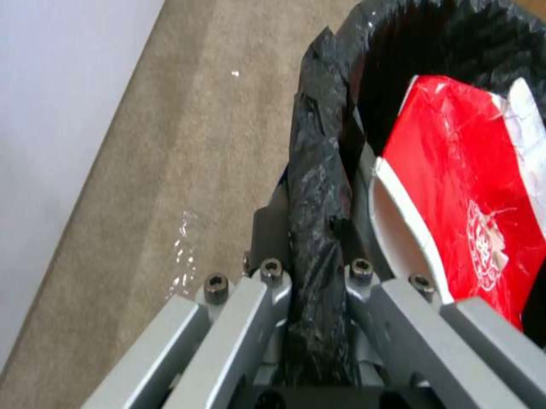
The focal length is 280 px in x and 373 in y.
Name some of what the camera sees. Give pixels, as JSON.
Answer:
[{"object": "black bag liner", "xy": [319, 187]}]

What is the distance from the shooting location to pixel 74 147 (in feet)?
1.62

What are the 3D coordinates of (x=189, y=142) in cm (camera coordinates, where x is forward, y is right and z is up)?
(62.7, -18.5, 10.2)

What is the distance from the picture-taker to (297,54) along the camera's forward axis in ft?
2.59

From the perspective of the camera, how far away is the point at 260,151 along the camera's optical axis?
0.64 metres

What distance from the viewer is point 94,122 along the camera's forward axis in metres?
0.54

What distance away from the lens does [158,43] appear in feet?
2.41

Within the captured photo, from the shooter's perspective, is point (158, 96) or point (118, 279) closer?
point (118, 279)

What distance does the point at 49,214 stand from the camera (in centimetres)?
45.5

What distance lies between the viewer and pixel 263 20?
0.83 meters

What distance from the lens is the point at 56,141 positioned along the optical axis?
44.7 cm

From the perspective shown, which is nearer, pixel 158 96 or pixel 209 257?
pixel 209 257

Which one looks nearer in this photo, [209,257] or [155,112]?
[209,257]

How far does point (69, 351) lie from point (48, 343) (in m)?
0.04

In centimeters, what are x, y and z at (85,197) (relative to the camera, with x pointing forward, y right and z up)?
(54.6, -36.9, 0.7)

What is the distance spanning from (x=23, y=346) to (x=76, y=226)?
0.16 m

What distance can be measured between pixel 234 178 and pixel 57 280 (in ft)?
1.14

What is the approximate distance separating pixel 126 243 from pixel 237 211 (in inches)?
8.46
